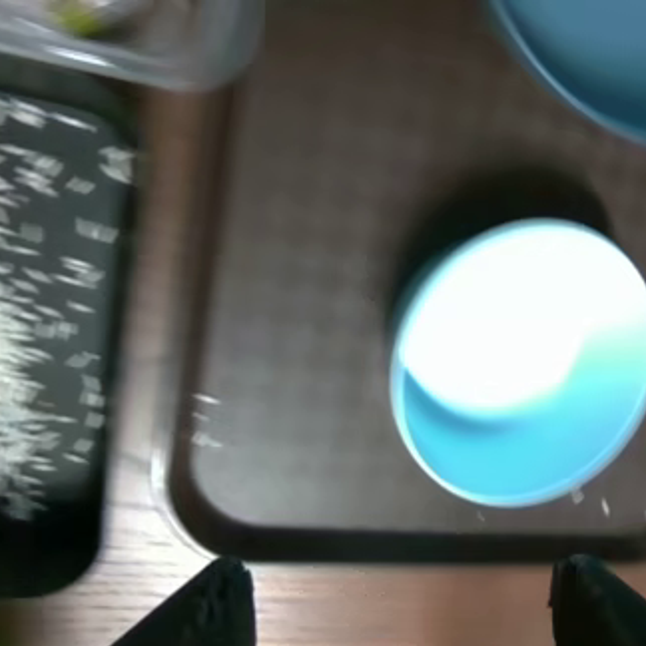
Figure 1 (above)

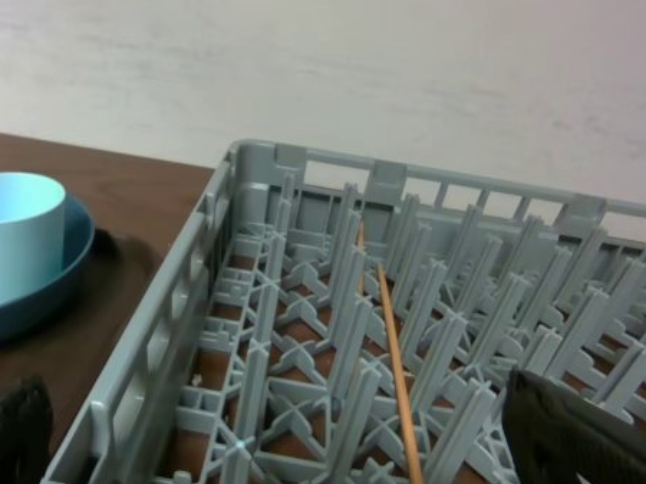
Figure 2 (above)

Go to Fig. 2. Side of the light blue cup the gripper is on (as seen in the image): right
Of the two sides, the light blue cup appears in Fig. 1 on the right.
